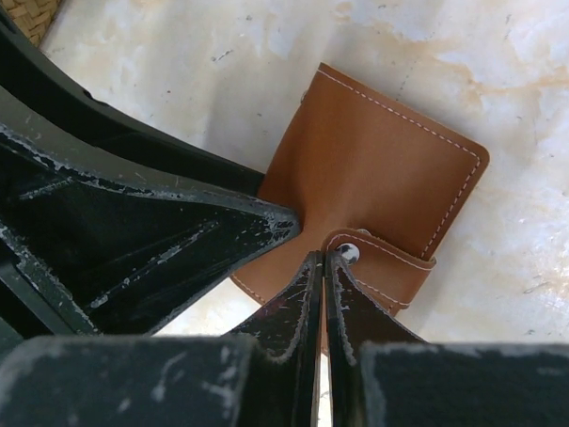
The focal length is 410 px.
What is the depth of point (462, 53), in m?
0.156
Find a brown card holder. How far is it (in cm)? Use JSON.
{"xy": [372, 172], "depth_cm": 15.3}
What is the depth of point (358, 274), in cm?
15.6
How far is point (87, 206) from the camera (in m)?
0.115
